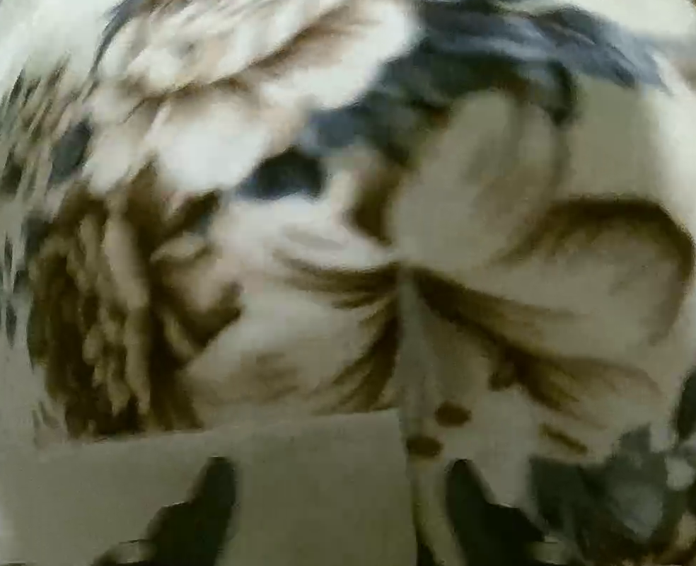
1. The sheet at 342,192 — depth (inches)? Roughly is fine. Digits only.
5
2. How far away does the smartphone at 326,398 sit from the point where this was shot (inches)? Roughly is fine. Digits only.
not found
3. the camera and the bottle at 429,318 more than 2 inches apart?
not visible
